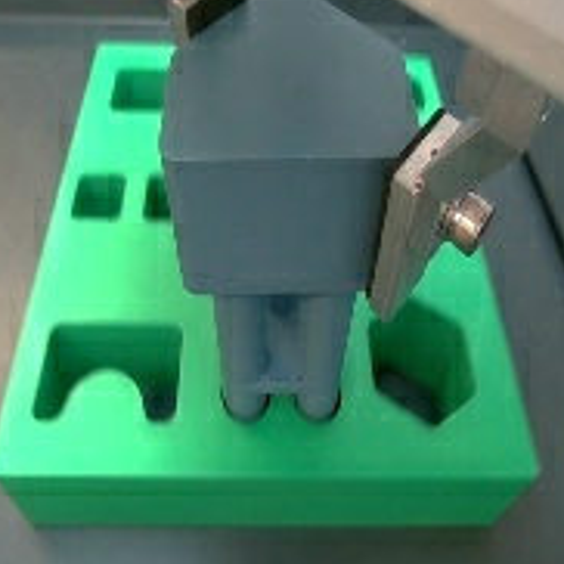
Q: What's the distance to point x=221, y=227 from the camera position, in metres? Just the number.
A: 0.125
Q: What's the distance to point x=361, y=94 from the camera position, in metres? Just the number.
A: 0.122
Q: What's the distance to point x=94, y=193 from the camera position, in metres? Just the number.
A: 0.276
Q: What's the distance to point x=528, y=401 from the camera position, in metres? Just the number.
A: 0.275
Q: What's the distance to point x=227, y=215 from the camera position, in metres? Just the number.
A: 0.123
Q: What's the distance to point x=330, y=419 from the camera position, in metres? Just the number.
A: 0.208
